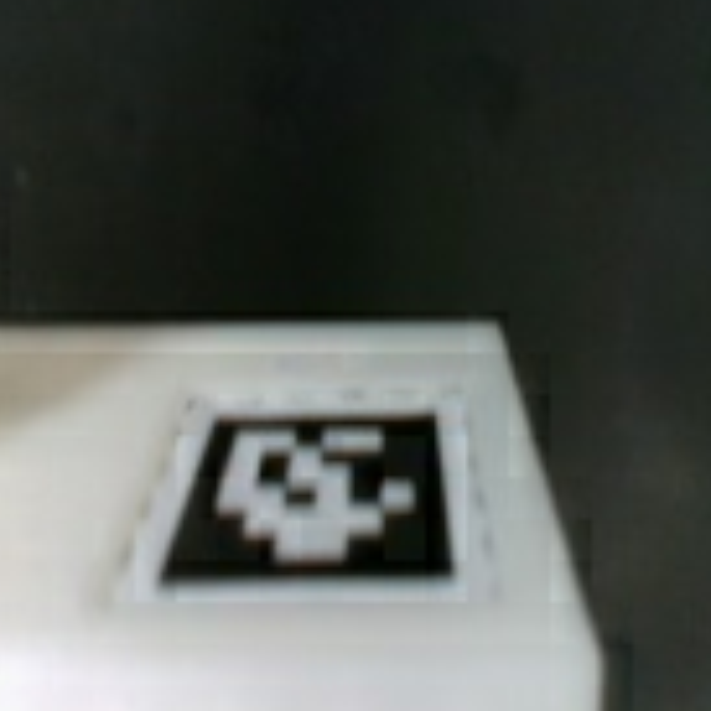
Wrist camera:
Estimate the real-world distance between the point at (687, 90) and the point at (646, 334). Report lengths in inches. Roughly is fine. 1
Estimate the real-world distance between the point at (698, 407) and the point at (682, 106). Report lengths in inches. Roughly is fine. 1
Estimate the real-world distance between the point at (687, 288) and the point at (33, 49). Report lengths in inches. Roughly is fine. 4
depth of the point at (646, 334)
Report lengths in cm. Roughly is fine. 13
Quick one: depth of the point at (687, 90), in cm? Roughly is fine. 12
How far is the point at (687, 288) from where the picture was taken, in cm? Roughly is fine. 13
